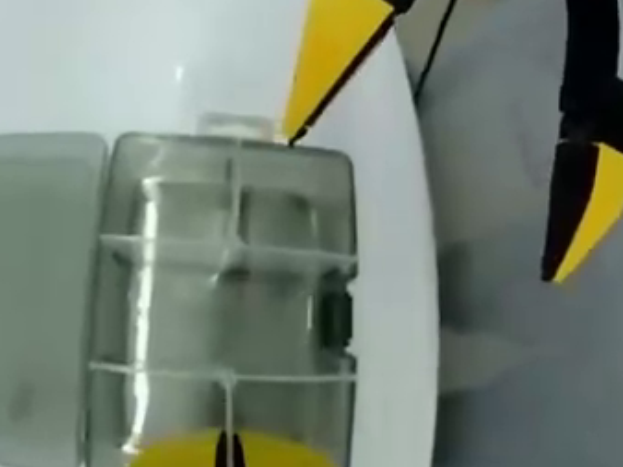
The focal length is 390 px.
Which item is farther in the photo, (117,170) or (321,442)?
(321,442)

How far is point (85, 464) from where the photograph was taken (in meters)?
0.12

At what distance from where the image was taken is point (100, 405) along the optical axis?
0.15 m

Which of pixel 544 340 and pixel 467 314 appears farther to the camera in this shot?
pixel 467 314

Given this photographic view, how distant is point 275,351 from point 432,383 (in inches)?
4.21

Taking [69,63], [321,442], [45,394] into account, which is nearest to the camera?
[45,394]

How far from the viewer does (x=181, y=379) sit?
0.19 meters

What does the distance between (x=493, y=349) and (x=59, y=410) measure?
0.860 feet

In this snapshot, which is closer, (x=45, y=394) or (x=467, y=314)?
(x=45, y=394)

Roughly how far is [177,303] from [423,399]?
16.2cm

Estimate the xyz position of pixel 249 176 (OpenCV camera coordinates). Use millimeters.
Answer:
(-33, -31, 211)

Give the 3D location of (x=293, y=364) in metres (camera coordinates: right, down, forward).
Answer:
(-0.008, 0.071, 0.206)

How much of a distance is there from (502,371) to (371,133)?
18.4 centimetres

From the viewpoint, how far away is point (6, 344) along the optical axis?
147 mm

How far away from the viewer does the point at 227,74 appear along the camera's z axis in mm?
245

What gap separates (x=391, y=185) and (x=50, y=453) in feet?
0.82

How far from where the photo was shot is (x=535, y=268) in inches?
9.28

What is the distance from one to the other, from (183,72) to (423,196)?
7.10 inches

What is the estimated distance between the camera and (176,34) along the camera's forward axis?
24.3 cm

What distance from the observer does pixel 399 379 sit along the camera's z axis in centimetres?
22.5

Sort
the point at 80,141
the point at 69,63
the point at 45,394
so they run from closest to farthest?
the point at 45,394 → the point at 80,141 → the point at 69,63

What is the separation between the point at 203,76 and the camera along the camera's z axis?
23.9 cm

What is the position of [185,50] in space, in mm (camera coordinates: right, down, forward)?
(-81, -129, 241)
